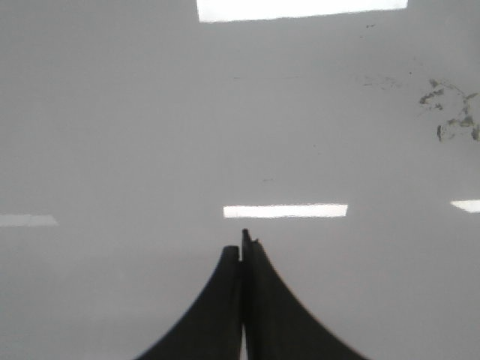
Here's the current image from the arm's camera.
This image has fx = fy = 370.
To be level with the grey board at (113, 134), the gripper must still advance 237 millimeters.
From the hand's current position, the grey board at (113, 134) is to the left.
